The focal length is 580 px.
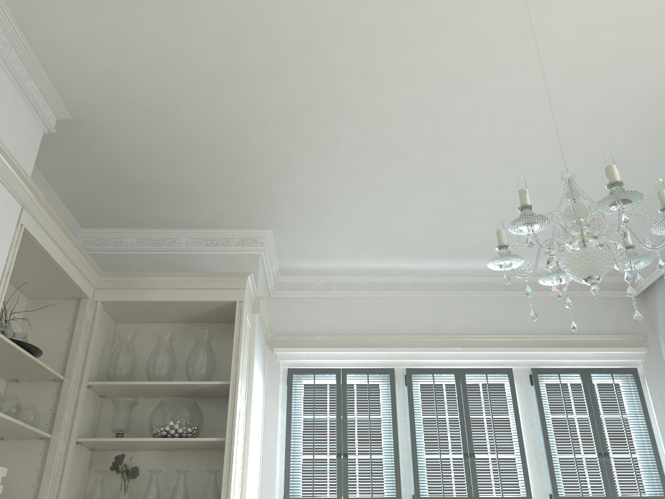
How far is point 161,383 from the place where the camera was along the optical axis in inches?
136

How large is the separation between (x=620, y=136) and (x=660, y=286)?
6.60 ft

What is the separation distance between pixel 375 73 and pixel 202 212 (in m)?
1.73

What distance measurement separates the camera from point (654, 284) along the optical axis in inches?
191

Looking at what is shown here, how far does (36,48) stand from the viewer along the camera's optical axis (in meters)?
2.74

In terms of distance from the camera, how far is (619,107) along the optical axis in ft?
10.3

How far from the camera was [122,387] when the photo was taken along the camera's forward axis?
351cm

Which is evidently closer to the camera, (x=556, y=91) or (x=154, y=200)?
(x=556, y=91)

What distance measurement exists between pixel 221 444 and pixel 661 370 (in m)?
3.58

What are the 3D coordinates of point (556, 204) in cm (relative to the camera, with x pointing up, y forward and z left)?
(31, 399, -155)

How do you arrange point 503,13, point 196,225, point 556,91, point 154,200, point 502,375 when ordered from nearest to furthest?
1. point 503,13
2. point 556,91
3. point 154,200
4. point 196,225
5. point 502,375

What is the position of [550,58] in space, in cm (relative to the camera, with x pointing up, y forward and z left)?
(93, 281, -106)

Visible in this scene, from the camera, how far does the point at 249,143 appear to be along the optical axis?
3388 millimetres

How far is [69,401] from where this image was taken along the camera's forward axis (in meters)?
3.33

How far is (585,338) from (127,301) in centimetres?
362

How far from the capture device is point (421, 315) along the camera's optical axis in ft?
16.1

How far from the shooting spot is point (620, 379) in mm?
4708

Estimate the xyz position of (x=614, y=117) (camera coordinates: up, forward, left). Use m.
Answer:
(0.73, 3.20, -1.57)

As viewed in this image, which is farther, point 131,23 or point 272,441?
point 272,441

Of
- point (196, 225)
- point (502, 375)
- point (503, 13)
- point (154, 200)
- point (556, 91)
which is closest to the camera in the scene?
point (503, 13)

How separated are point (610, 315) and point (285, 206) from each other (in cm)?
299

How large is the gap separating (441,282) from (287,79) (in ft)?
8.70

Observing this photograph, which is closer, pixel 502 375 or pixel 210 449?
pixel 210 449
